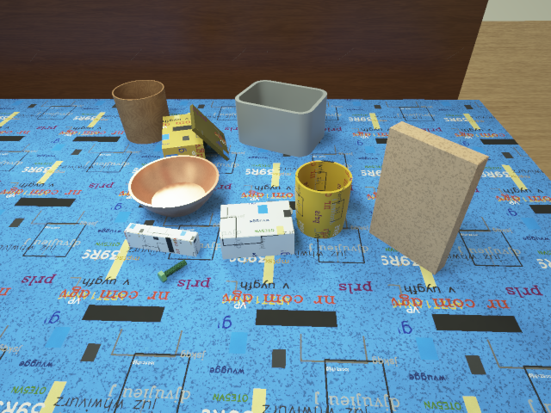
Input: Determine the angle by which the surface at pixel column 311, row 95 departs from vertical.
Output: 0°
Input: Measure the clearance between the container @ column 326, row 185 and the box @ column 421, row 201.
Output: 32 millimetres
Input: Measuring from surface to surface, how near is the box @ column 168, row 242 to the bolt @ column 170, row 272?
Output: 13 millimetres
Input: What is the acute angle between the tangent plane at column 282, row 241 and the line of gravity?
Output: 0°
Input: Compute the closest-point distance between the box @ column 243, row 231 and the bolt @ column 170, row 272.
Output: 43 millimetres
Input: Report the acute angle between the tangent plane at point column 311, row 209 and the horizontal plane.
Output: 89°
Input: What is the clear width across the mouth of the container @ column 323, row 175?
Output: 65 millimetres
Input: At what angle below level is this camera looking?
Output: 40°
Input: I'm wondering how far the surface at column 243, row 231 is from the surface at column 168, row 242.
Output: 96 millimetres
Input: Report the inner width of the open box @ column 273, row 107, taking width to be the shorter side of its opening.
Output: 95 millimetres
